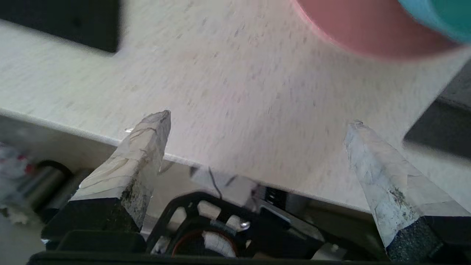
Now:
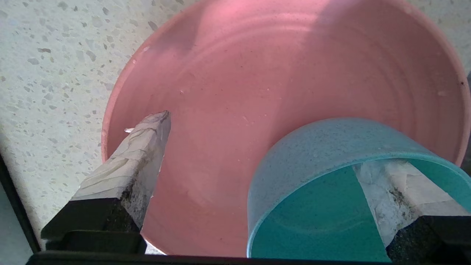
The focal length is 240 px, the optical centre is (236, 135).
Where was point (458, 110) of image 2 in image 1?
out of view
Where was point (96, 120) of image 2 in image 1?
out of view
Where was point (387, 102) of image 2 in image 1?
out of view
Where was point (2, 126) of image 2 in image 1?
out of view
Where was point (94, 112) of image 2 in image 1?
out of view
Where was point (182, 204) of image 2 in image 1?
out of view
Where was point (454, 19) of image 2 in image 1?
out of view
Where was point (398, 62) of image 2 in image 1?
out of view
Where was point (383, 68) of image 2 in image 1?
out of view
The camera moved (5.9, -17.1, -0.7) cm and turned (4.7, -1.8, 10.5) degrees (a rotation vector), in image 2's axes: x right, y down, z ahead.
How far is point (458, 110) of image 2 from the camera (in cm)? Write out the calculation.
Match in image 1: out of view, so can't triangulate
Depth ~ 12.8 cm
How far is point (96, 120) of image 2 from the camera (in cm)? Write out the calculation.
Match in image 1: out of view, so can't triangulate
Depth ~ 15.0 cm
